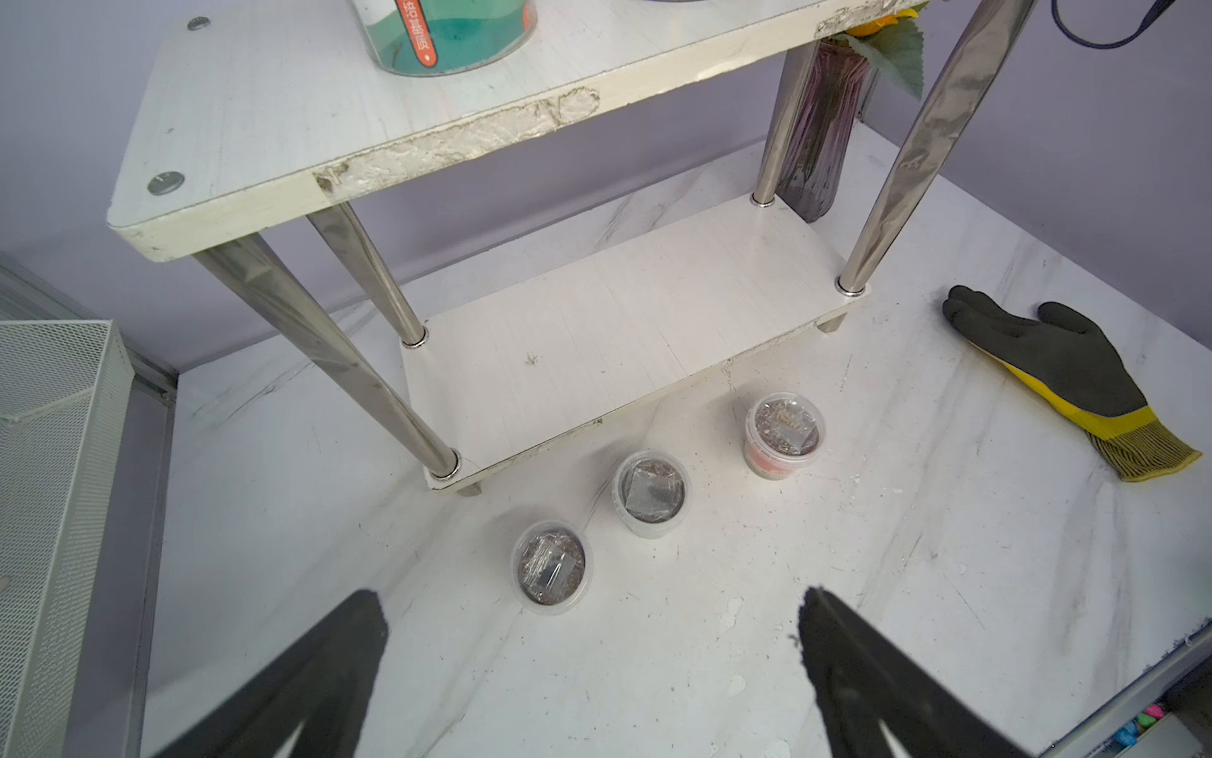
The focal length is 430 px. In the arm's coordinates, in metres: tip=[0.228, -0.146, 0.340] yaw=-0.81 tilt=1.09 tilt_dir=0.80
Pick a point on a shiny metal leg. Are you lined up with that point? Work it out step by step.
Shiny metal leg: at (242, 261)
Going straight down, the gripper lands at: (628, 678)
Offset right in the picture ~ -0.152 m
Offset up in the picture ~ 0.128 m
Picture right, in the arm's axes = (cos(yaw), sin(yaw)) = (cos(-0.81), sin(-0.81)) = (0.689, -0.724)
Picture up, in the arm's axes = (-sin(yaw), cos(yaw)) = (0.724, 0.689)
Move = offset right * picture right + offset up * picture up = -0.152 * (0.689, -0.724) + 0.128 * (0.724, 0.689) = (-0.012, 0.198) m
Goal = tip + move = (0.228, -0.146) + (-0.012, 0.198) = (0.216, 0.052) m
Distance to move = sqrt((-0.012)**2 + 0.198**2) = 0.198 m
Lined up (within 0.02 m)? 0.198 >= 0.02, so no
